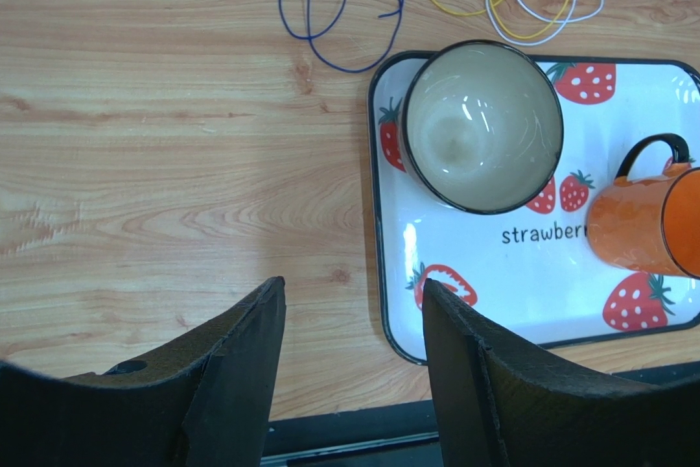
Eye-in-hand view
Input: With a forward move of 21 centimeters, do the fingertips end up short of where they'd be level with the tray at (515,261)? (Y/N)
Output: N
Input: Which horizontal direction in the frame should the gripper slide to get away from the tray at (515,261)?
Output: Left
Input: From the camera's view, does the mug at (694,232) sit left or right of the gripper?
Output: Right
